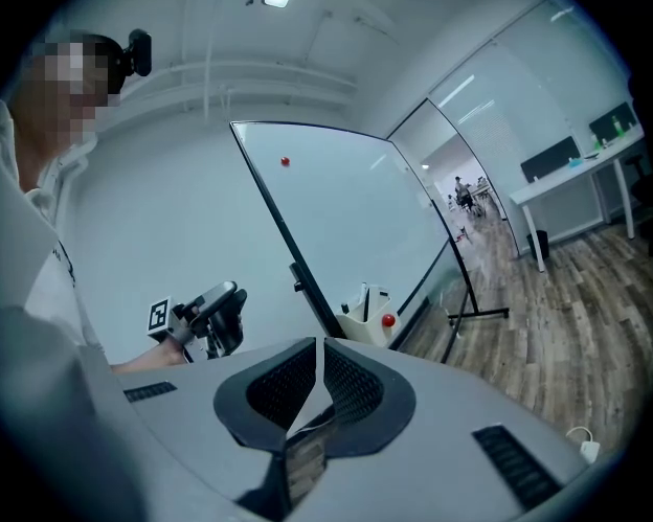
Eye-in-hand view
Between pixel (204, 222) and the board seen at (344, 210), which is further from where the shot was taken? Pixel (204, 222) lies farther out.
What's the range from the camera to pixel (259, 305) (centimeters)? 106.2 centimeters or so.
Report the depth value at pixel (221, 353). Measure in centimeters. Somewhere near 24.1 centimeters.
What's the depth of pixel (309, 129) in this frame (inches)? Maybe 24.6 inches.
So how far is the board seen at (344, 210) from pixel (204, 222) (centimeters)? Around 107.1 centimeters, point to point.
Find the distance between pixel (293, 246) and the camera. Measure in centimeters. I'd estimate 42.7 centimeters.
